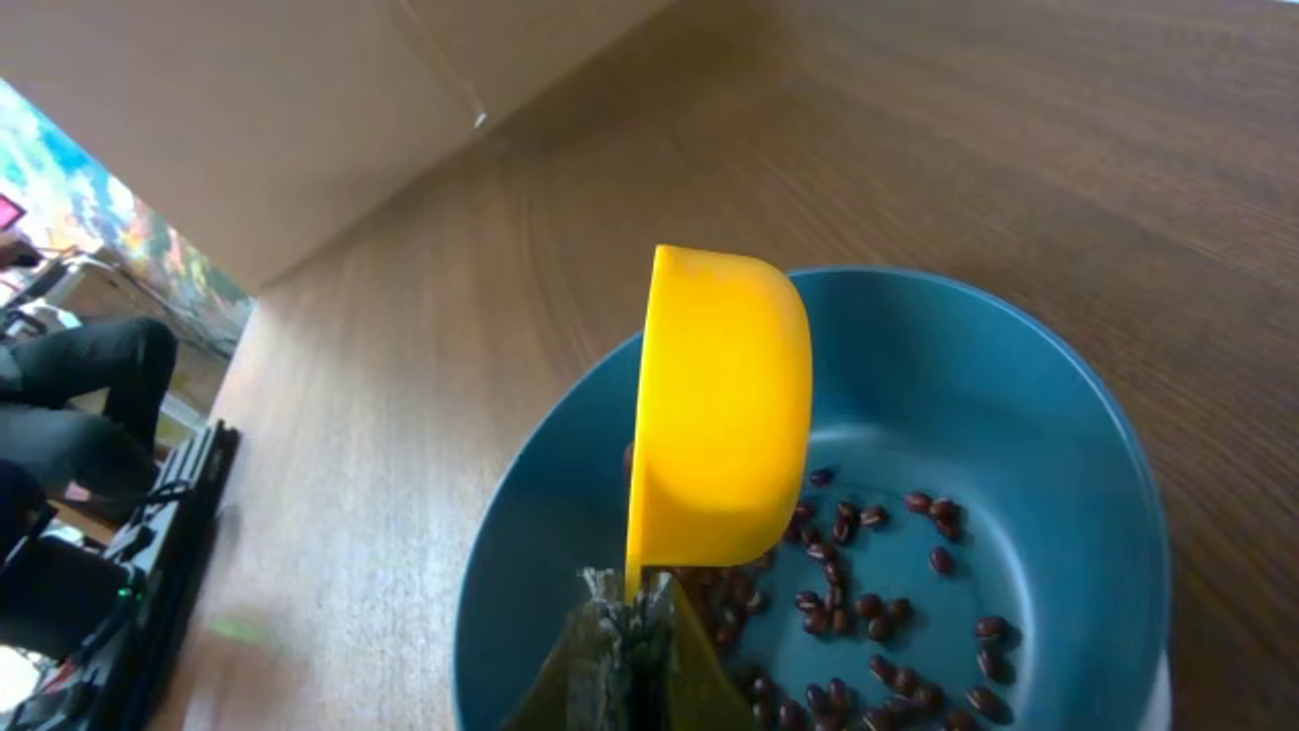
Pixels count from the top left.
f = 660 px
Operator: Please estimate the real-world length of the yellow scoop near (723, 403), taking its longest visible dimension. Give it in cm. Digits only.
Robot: 5.3
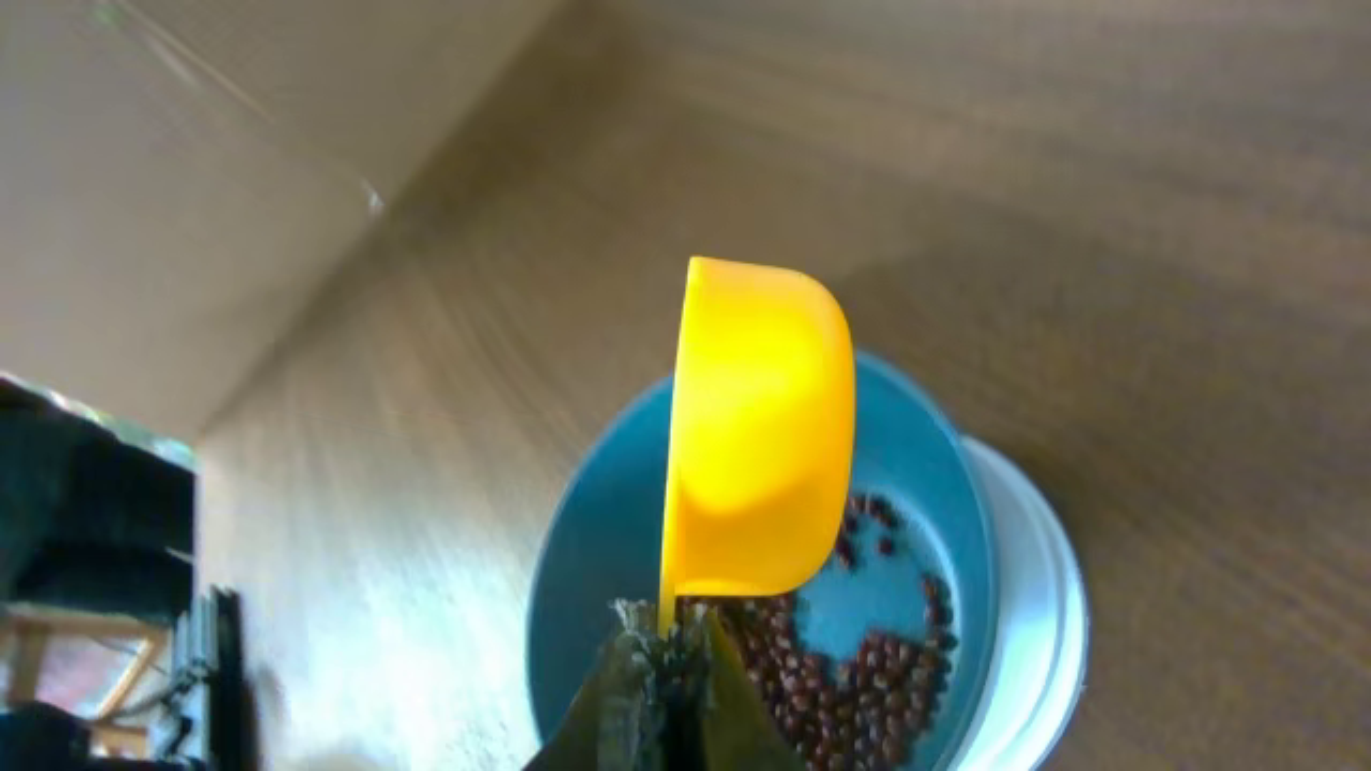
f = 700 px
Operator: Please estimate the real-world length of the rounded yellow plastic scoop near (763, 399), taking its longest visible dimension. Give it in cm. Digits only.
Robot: 5.4
